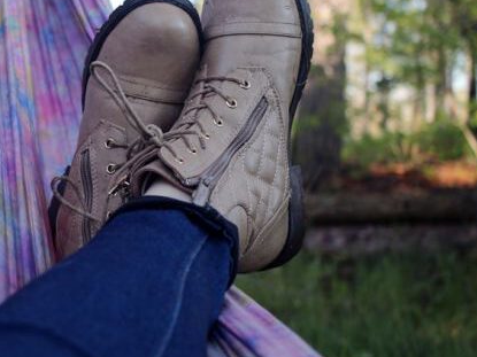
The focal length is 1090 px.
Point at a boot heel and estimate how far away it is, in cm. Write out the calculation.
Location: (293, 219)
Opposite edges: (286, 262), (300, 168)
Span in pixels = √((300 - 286)² + (262 - 168)²) = 95 px
Actual span ≈ 7.2 cm
Distance = focal length · actual span / span in pixels = 1090 · 7.2 / 95 = 82.6 cm
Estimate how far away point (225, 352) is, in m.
0.65
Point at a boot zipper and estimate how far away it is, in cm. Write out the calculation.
Location: (229, 154)
Opposite edges: (194, 202), (267, 101)
Span in pixels = √((267 - 194)² + (202 - 101)²) = 125 px
Actual span ≈ 8.8 cm
Distance = focal length · actual span / span in pixels = 1090 · 8.8 / 125 = 76.7 cm
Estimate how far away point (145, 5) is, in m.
0.81
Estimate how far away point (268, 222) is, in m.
0.79
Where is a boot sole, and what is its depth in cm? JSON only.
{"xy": [297, 98], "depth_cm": 86.0}
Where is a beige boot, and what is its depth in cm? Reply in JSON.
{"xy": [243, 107], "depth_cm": 81.4}
